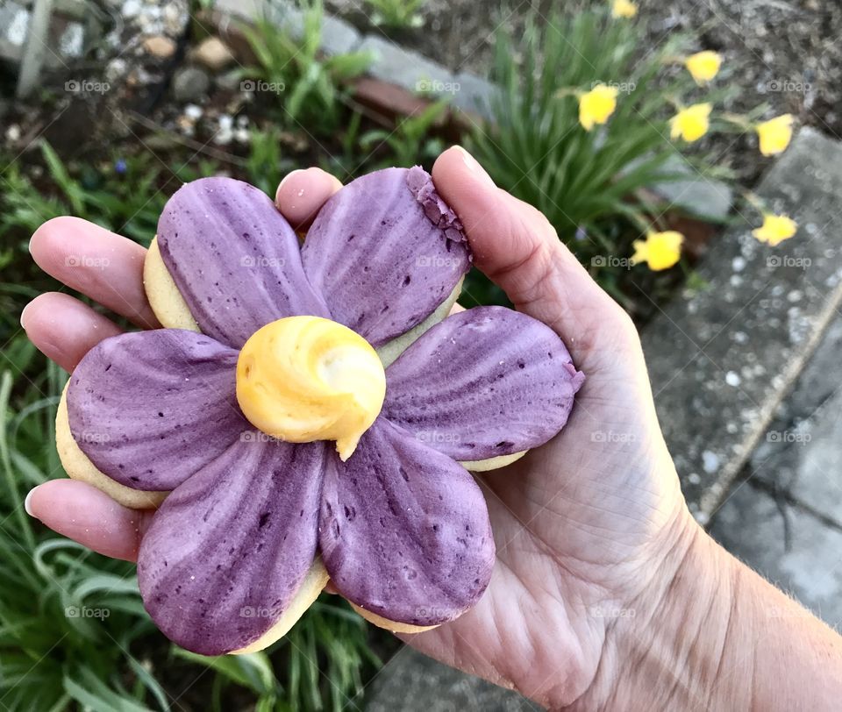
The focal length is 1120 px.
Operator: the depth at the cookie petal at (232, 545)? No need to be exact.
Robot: about 242 mm
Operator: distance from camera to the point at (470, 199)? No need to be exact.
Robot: about 272 mm
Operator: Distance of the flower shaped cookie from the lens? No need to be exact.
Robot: about 235 mm
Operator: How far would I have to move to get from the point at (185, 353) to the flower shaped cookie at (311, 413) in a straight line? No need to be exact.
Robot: about 37 mm
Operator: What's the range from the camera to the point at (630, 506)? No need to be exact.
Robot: about 282 mm
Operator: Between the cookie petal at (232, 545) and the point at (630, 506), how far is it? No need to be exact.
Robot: about 102 mm
